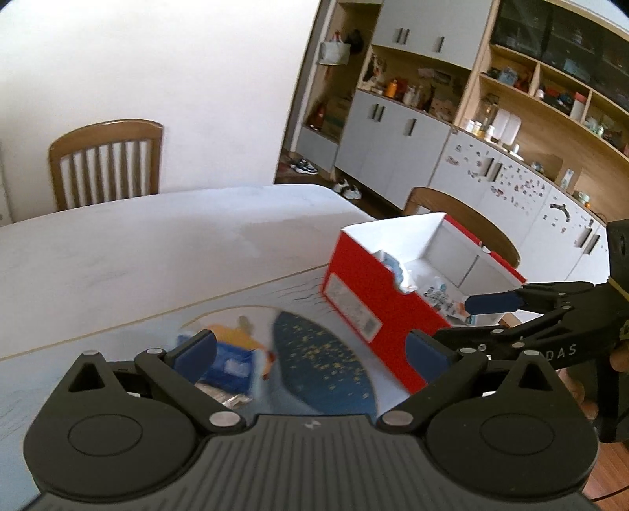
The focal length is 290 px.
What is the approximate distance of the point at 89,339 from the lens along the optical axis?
25.7 centimetres

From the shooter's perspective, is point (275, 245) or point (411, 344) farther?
point (275, 245)

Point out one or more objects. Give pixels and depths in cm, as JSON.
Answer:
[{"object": "red shoebox", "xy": [365, 298], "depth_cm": 35.1}, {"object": "pale table", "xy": [157, 243], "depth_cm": 41.7}]

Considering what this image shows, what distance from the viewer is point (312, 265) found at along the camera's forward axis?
0.47 meters

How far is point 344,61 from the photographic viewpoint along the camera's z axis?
8.219 ft

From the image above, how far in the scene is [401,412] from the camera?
0.06m

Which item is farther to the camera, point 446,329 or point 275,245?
point 275,245

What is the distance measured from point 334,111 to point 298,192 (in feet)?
7.61

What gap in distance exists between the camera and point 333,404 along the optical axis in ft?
0.95

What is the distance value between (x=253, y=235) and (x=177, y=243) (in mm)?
131

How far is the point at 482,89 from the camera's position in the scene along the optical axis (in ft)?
5.32

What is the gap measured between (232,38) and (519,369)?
127.4 centimetres

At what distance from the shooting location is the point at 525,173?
4.746ft

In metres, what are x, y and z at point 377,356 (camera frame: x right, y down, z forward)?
(0.085, 0.120, 0.356)

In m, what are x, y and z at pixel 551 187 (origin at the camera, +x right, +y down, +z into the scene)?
(1.493, -0.460, 1.326)

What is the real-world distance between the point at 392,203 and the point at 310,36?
1.96 meters

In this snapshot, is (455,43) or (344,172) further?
(344,172)

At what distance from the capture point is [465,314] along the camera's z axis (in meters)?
0.44
